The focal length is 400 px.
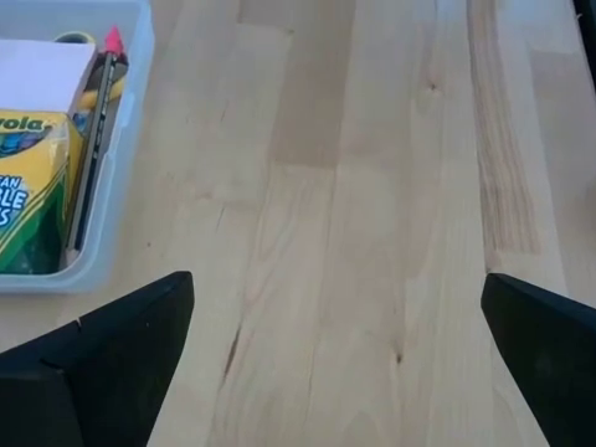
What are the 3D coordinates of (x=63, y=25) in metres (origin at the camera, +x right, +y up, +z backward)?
(-0.179, 0.152, -0.306)

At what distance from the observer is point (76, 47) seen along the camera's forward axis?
0.948 feet

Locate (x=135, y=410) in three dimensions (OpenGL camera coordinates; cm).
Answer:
(-3.3, -3.8, -8.0)

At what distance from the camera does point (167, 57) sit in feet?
1.017

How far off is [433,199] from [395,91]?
9.4cm

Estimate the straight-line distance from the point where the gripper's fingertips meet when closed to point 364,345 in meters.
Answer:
0.121

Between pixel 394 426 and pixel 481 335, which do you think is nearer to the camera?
pixel 394 426

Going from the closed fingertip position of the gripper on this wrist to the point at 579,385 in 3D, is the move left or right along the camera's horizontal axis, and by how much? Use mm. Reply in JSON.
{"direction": "right", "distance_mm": 42}

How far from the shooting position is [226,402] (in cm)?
20.3

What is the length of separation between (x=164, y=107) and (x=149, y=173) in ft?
0.185

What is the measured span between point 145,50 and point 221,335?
21.1cm

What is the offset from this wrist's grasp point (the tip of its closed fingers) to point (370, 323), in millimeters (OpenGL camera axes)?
(30, -36, -114)

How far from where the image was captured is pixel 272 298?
22.8cm

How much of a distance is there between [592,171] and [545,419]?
0.256 meters

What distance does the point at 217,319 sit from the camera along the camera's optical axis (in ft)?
0.728

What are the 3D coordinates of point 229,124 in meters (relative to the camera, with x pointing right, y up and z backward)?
(-0.048, 0.069, -0.282)

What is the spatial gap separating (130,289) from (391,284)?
0.491ft

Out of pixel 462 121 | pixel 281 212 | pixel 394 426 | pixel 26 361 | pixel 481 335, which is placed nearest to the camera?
pixel 26 361

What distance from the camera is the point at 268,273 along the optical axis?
9.24 inches

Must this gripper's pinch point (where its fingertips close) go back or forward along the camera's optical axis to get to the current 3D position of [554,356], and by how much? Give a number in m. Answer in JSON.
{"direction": "back", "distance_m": 0.030}

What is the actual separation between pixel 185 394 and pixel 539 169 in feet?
0.869

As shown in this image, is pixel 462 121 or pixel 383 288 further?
pixel 462 121

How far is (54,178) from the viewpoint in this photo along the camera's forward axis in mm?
224

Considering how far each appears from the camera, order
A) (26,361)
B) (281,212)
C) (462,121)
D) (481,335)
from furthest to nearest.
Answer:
(462,121), (281,212), (481,335), (26,361)

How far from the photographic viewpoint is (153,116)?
0.930 feet

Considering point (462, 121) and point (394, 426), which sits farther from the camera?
point (462, 121)

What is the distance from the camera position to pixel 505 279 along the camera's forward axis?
3.86 inches
